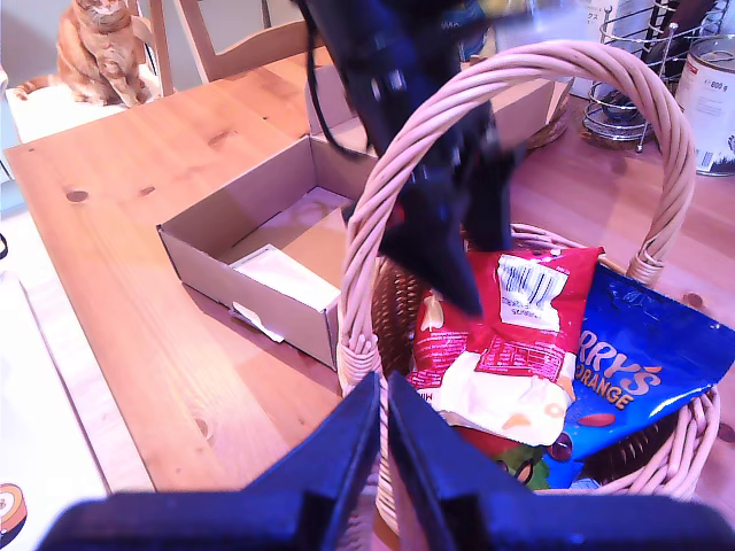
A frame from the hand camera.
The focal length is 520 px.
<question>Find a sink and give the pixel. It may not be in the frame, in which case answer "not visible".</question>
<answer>not visible</answer>
<question>does point (x=175, y=150) exceed 1000 millimeters in distance from the camera</question>
<answer>no</answer>
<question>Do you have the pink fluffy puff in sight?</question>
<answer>no</answer>
<question>Point (x=546, y=330): less than 400 millimeters from camera?</question>
<answer>yes</answer>
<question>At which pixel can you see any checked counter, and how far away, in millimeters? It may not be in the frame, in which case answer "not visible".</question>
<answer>not visible</answer>
